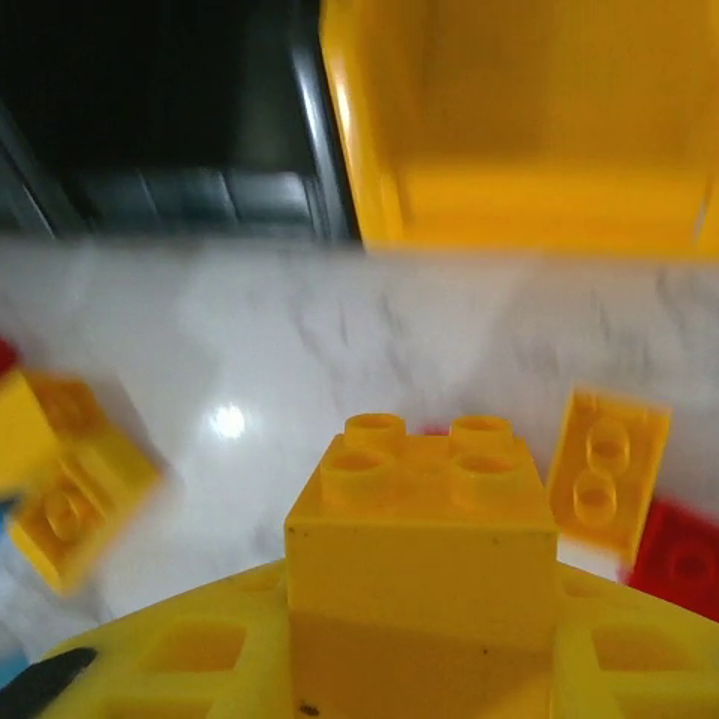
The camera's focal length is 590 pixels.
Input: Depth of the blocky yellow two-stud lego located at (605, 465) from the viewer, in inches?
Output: About 7.4 in
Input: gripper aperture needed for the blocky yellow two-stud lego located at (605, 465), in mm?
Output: About 31 mm
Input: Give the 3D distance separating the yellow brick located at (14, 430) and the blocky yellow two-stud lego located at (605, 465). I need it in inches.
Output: About 8.5 in
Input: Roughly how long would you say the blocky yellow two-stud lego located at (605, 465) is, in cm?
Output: About 4.6 cm
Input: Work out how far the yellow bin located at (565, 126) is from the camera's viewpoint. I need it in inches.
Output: About 8.5 in
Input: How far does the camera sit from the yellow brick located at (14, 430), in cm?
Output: About 22.2 cm
